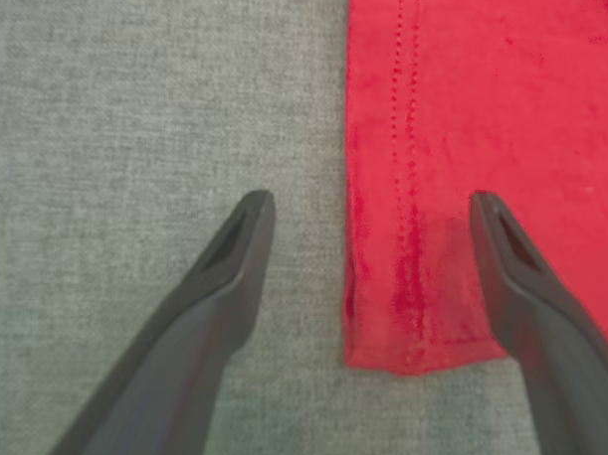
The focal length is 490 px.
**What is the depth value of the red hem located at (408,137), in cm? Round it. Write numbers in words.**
Eleven centimetres

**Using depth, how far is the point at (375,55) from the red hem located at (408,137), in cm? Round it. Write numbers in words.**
Two centimetres

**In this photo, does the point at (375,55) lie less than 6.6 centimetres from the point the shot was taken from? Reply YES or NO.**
NO

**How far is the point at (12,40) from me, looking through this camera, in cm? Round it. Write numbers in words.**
Eleven centimetres

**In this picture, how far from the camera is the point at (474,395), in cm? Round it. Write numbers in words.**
Eleven centimetres

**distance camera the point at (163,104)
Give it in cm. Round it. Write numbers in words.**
Eleven centimetres

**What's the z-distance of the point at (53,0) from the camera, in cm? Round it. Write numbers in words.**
Twelve centimetres

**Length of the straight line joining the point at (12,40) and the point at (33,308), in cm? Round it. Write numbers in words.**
Six centimetres

